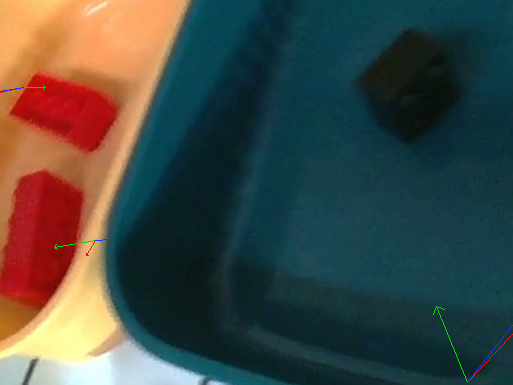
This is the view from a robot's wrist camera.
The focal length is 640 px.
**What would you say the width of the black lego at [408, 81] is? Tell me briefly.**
The black lego at [408, 81]: about 4.0 centimeters.

